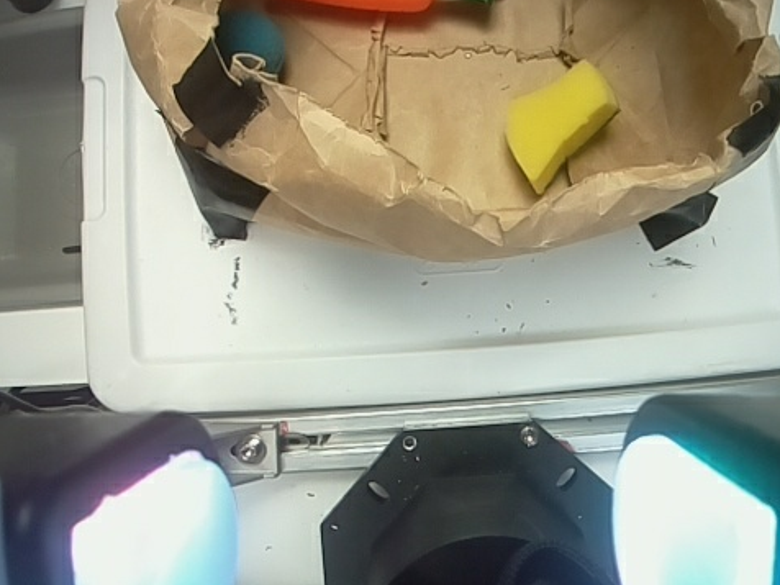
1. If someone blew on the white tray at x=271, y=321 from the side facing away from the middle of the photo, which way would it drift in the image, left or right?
Right
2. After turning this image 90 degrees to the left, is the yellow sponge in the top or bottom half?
Top
